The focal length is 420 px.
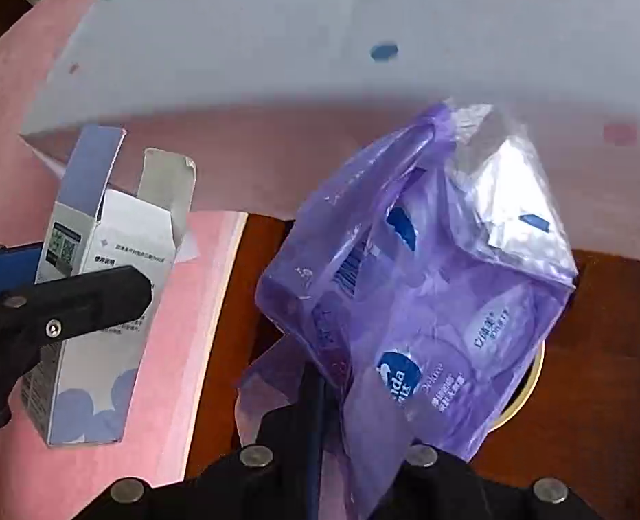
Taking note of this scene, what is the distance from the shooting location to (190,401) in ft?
1.933

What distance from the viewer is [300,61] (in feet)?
0.623

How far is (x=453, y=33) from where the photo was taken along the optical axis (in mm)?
159

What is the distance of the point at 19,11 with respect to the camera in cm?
232.6

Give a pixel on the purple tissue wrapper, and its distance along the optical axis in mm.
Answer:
(419,301), 110 mm

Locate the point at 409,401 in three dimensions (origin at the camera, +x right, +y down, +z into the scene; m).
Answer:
(0.023, 0.036, 0.102)

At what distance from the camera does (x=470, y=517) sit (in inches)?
2.27

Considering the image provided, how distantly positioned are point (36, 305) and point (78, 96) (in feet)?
0.806

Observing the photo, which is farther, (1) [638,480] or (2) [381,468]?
(1) [638,480]

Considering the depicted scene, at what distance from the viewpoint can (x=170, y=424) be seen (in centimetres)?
56.5

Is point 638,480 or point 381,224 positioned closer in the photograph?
point 381,224

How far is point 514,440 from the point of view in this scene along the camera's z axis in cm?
68.7

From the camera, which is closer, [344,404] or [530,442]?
[344,404]

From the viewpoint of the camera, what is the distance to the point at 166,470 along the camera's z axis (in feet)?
1.869

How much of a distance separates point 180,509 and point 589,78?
0.186 metres

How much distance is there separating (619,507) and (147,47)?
0.989m

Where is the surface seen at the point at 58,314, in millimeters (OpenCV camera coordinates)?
(-95, 20, 132)

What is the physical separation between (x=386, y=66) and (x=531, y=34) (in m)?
0.066
